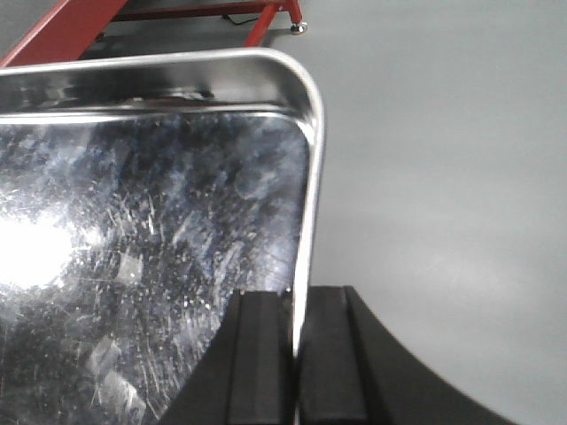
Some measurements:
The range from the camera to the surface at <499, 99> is 146.3 cm.
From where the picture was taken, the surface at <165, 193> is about 22.6 cm away.
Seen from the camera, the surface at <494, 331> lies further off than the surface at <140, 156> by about 84.2 cm.
